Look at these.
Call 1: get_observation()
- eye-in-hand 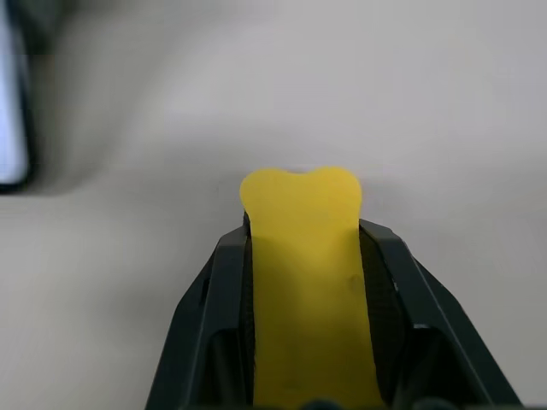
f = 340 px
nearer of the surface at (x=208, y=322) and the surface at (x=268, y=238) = surface at (x=208, y=322)
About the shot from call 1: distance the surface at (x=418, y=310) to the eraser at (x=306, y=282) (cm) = 3
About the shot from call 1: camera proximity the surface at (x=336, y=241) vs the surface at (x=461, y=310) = surface at (x=461, y=310)
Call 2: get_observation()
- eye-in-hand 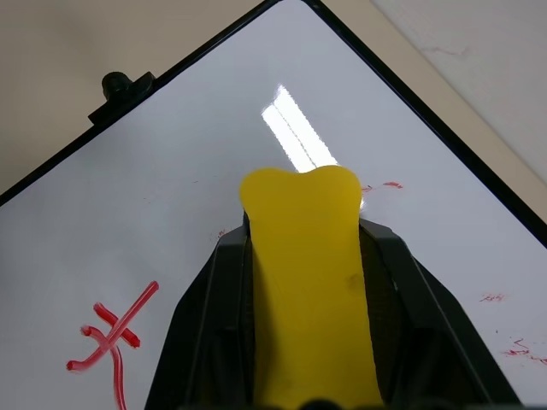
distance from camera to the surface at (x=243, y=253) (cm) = 8
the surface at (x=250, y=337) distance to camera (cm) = 7
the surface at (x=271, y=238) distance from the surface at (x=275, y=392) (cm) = 4
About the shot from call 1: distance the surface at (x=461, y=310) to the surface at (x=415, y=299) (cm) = 1
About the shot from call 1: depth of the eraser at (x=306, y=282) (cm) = 8
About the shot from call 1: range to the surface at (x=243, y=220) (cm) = 10
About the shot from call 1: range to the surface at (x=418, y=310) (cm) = 6
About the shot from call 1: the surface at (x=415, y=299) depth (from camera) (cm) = 6
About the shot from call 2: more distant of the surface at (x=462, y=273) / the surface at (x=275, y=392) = surface at (x=462, y=273)
